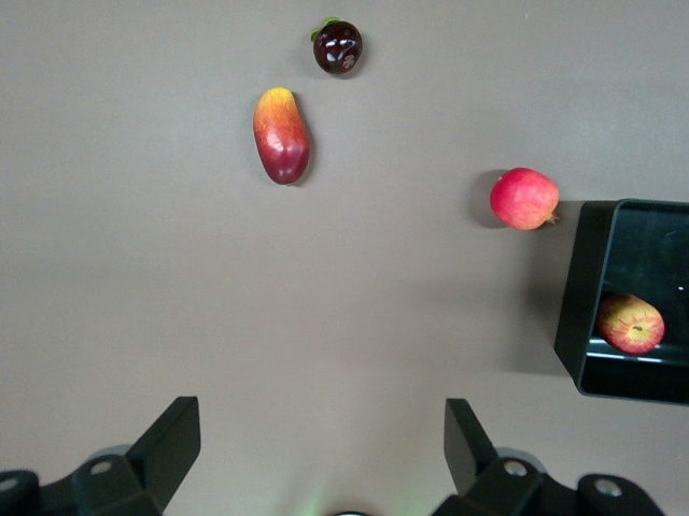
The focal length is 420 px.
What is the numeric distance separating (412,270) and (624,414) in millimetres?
385

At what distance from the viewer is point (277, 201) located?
1.950 ft

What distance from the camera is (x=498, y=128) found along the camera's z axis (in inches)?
21.35

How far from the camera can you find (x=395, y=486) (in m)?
0.678

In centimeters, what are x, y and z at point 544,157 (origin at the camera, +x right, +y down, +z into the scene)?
(25.8, -13.8, 54.5)

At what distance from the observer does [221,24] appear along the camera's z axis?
1.793ft

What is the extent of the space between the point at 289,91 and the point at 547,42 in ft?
1.079

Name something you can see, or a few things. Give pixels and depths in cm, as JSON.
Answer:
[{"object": "apple", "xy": [630, 323], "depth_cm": 51.3}, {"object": "mango", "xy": [280, 135], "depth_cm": 52.1}, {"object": "round fruit", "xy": [524, 199], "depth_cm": 49.4}, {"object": "dark fruit", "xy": [337, 46], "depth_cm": 49.4}]

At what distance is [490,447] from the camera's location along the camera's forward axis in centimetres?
11.8

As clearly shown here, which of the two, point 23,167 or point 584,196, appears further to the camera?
point 23,167

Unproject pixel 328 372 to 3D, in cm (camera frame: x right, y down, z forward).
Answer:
(-2.9, 17.0, 64.5)

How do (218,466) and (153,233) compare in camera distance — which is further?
(218,466)

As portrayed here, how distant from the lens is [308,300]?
62.2 centimetres

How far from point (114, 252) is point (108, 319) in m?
0.114

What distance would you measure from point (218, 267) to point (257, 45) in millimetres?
313

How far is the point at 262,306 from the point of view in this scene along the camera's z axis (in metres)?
0.632

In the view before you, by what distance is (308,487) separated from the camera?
2.275ft
